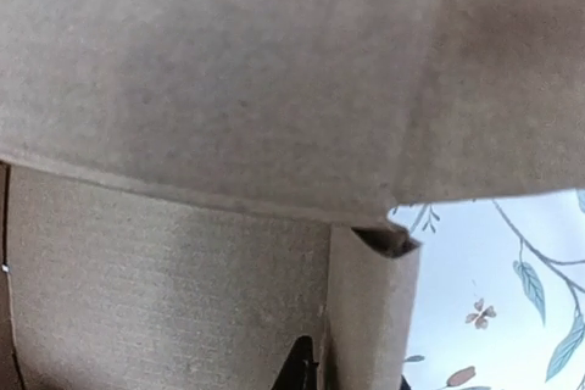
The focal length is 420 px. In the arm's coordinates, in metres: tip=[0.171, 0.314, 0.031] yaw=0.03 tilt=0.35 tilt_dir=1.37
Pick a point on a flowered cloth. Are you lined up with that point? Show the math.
Flowered cloth: at (568, 311)
Spot straight below the gripper: (337, 352)
Gap right in the picture: about 0.086 m
Gap up in the picture: about -0.014 m, after correcting for the viewing angle (in raw pixels, the point is above the landing spot)
Picture right, in the arm's axes = (cos(yaw), sin(yaw)) = (cos(0.03), sin(0.03)) = (1.000, 0.030)
Picture up, in the arm's axes = (-sin(yaw), cos(yaw)) = (-0.030, 1.000)
Move = gap right * picture right + gap up * picture up = 0.086 * (1.000, 0.030) + (-0.014) * (-0.030, 1.000) = (0.086, -0.011) m
Goal = tip + move = (0.171, 0.314) + (0.086, -0.011) = (0.257, 0.303) m
Distance to move = sqrt(0.086^2 + (-0.011)^2) = 0.087 m
Lined up (within 0.02 m)? 0.087 >= 0.02, so no
